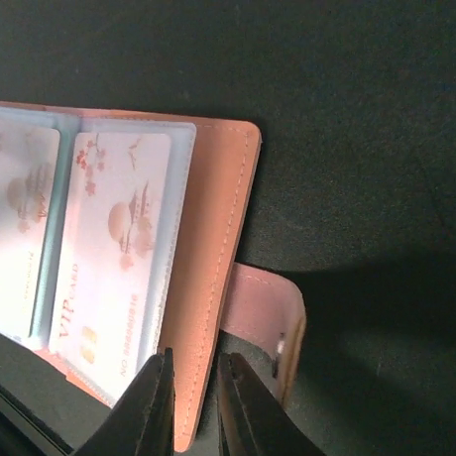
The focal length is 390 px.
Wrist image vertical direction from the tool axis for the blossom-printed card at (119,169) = up
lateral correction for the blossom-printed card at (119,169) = left
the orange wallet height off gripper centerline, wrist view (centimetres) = 0.6 up
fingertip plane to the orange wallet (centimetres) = 2.7
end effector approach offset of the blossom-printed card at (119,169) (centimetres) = 5.3
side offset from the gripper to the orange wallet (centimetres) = 0.6 to the right
